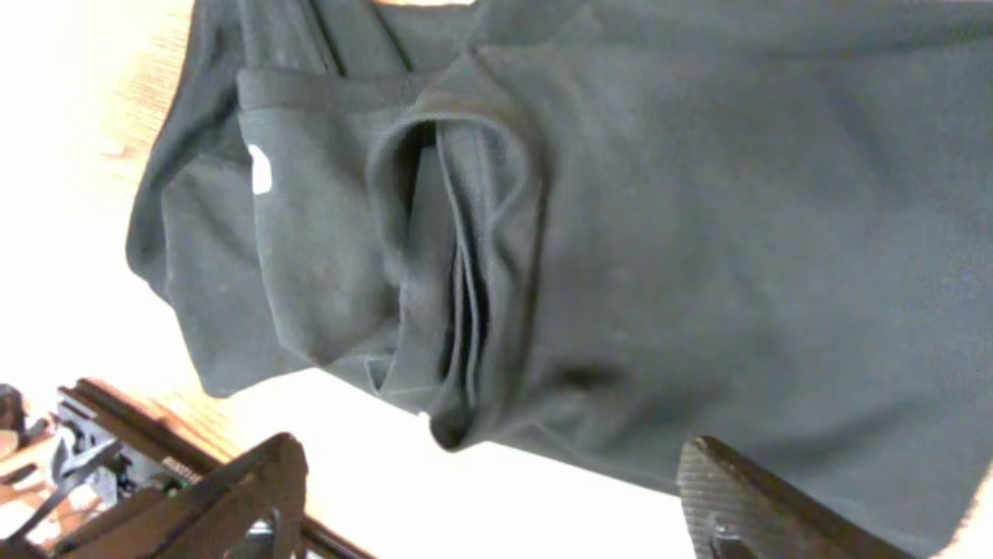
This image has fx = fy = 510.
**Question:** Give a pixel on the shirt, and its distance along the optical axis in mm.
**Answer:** [681, 233], 204 mm

